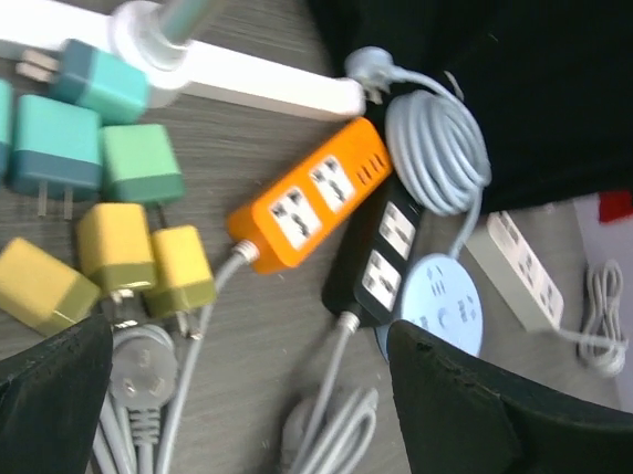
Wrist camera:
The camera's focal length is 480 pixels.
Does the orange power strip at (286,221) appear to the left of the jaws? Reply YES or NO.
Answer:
NO
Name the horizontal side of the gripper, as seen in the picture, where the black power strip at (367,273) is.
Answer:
right
